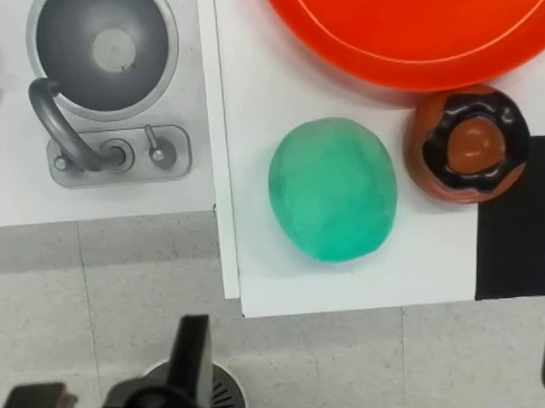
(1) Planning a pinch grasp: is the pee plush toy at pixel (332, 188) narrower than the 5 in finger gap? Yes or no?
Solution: Yes
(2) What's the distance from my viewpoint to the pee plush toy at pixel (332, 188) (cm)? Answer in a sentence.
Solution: From the viewpoint of this photo, the pee plush toy at pixel (332, 188) is 27.9 cm away.
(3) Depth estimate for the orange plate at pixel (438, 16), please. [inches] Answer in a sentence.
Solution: The distance from the camera to the orange plate at pixel (438, 16) is 12.2 in.
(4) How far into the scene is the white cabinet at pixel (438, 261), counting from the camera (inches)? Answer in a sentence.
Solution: In camera coordinates, the white cabinet at pixel (438, 261) has a depth of 13.5 in.
